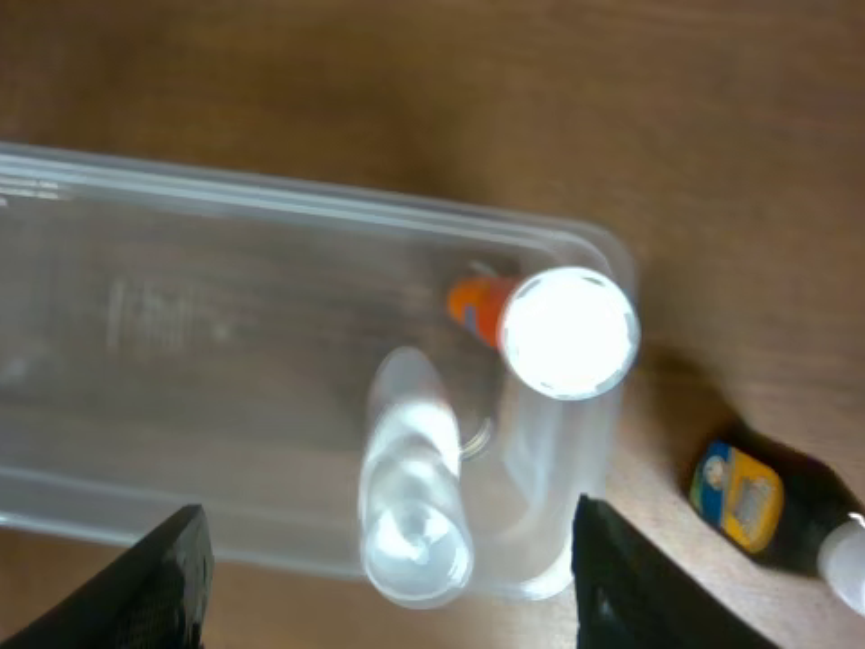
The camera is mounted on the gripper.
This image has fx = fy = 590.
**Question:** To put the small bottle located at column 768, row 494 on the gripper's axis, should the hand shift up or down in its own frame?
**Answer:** Down.

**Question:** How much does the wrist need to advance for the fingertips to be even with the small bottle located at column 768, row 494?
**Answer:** 119 mm.

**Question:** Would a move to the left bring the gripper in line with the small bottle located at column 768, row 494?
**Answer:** No.

